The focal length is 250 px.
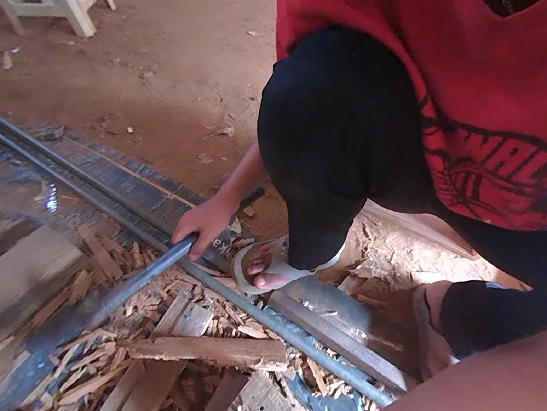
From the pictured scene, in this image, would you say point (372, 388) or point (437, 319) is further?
point (437, 319)

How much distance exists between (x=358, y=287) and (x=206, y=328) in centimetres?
35.7

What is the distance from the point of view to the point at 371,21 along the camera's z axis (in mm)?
210

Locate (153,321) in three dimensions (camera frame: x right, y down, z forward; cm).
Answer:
(-25.5, 24.7, 54.1)

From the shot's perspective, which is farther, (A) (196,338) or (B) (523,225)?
(A) (196,338)

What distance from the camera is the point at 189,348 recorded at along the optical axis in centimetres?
45.6

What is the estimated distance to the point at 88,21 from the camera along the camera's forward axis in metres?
1.221

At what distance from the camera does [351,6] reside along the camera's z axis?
209 mm

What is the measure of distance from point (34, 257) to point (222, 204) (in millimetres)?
431

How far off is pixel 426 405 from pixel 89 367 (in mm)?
570

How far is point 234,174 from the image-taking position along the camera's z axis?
0.496m

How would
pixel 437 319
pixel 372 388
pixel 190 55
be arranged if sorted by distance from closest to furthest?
pixel 372 388, pixel 437 319, pixel 190 55

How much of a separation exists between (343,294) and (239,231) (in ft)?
0.973

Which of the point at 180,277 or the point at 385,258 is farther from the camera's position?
the point at 385,258

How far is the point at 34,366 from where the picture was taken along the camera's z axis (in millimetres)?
487

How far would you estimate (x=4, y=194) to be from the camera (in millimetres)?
687

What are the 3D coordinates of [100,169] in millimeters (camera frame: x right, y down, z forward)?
(-517, -108, 761)

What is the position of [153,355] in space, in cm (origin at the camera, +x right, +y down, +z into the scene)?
(-20.4, 25.6, 43.2)

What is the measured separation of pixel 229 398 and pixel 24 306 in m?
0.443

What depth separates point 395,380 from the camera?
0.466 metres

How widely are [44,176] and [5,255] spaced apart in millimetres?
305

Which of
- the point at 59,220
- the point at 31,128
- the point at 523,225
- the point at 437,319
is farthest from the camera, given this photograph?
the point at 31,128

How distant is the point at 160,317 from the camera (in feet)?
1.758
